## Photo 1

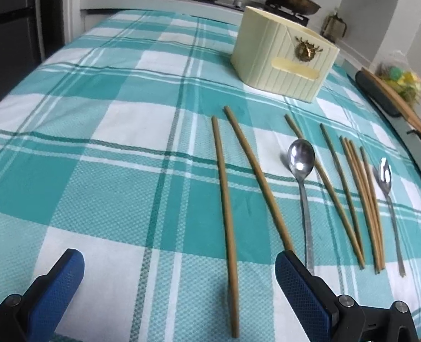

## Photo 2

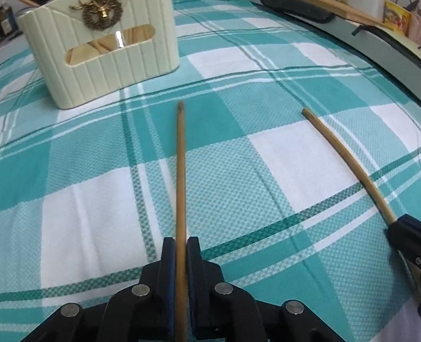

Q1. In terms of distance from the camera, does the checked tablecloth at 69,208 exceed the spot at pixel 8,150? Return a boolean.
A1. False

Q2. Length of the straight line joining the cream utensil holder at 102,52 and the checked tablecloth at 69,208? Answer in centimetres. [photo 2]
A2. About 15.5 centimetres

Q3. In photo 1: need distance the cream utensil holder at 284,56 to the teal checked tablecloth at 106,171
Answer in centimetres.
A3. About 30.3 centimetres

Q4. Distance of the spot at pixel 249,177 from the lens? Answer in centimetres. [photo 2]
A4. About 15.1 centimetres

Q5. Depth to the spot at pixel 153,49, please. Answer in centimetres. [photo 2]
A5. About 21.2 centimetres

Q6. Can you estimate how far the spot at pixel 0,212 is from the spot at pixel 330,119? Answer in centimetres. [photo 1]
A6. About 47.8 centimetres

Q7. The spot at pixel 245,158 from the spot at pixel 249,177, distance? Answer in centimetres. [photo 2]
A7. About 1.7 centimetres

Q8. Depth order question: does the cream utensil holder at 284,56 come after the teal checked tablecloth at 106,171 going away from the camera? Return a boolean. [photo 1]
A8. True

